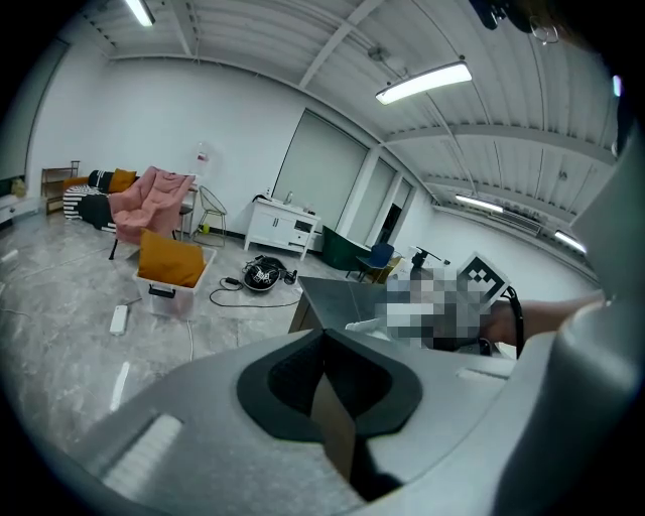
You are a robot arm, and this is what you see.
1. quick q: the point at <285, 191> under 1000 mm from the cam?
No.
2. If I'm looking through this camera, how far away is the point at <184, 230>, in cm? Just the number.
172.8
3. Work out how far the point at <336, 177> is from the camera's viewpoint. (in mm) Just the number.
2912
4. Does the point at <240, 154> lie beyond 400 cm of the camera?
No.
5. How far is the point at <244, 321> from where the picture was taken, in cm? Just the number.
100.6
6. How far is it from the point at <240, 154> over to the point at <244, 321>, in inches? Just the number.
93.7
